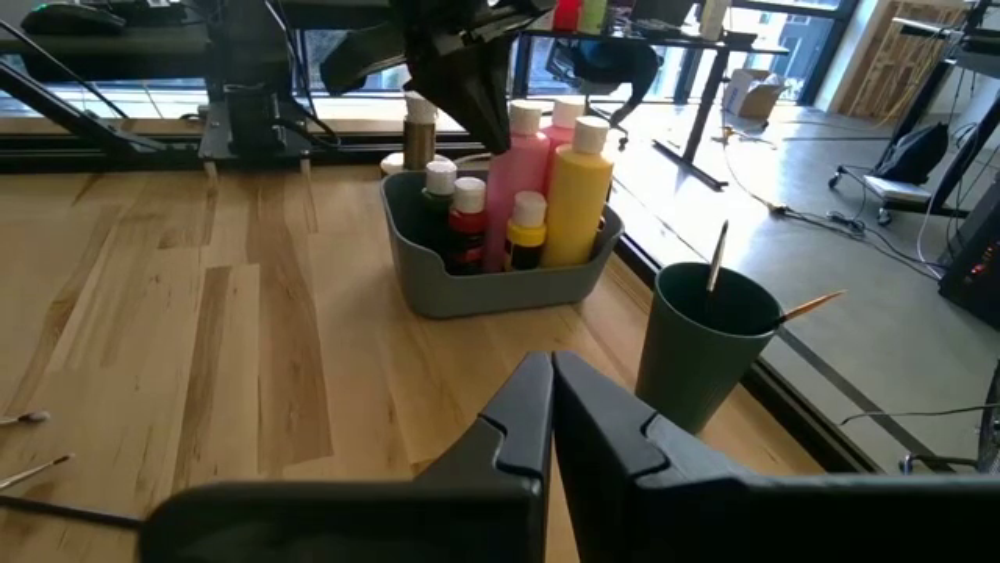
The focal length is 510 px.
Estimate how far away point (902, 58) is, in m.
4.374
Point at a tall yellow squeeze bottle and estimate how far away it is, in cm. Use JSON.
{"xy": [578, 194], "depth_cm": 41.8}
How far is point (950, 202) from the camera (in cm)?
290.2
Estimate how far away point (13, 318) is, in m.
0.377
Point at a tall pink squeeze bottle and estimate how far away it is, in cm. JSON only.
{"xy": [519, 186], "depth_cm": 43.6}
